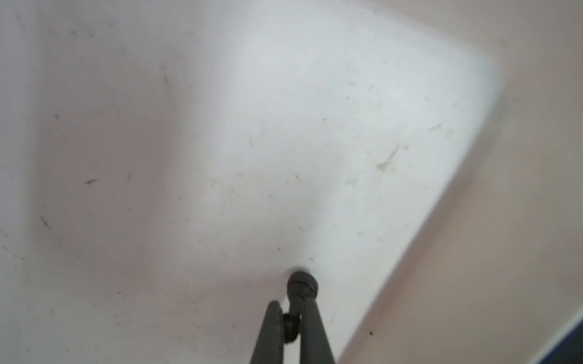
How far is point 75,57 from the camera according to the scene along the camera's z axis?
3.14 inches

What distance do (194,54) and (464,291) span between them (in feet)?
0.354

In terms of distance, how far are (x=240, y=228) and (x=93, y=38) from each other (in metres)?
0.072

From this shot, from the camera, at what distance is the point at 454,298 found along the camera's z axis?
0.097 m

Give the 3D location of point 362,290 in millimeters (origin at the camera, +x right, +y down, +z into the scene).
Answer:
(29, 41, 120)

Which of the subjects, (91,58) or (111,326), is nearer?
(91,58)

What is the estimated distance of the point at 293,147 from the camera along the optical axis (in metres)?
0.092

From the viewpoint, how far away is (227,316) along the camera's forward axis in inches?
4.92

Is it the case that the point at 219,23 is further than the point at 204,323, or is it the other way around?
the point at 204,323

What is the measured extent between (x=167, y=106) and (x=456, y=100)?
0.291ft

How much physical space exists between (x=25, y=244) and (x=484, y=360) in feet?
0.532

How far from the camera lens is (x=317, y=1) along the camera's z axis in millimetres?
73

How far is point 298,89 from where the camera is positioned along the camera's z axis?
0.275 feet

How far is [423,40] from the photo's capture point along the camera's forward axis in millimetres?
78

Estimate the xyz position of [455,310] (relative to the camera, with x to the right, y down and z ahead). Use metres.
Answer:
(0.053, 0.038, 0.096)

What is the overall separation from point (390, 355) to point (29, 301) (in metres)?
0.152

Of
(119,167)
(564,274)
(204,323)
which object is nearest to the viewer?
(564,274)

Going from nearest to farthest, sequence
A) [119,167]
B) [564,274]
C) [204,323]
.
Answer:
[564,274]
[119,167]
[204,323]

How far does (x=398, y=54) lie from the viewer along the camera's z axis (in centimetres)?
7.9

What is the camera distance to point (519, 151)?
0.083 m

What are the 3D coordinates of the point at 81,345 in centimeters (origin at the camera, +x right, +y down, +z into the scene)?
(-9.7, 7.0, 13.4)

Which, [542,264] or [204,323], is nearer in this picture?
[542,264]

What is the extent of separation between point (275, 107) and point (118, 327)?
116 mm
